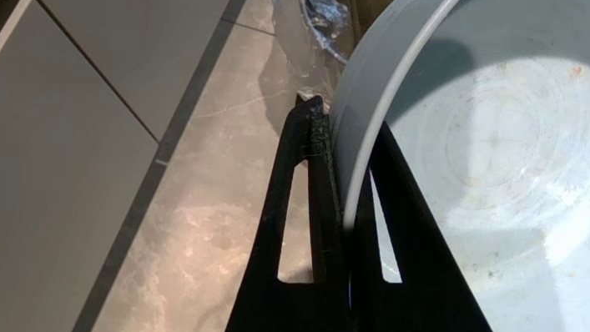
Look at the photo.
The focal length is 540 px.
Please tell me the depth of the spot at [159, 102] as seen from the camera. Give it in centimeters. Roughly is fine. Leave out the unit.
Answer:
62
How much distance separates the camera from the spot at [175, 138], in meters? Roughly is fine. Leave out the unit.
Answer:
0.78
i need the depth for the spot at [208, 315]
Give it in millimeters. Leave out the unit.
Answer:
698
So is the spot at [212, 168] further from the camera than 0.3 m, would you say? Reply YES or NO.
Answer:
YES
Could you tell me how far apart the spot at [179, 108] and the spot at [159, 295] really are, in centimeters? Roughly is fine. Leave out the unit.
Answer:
27
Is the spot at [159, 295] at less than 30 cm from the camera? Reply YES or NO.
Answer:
NO
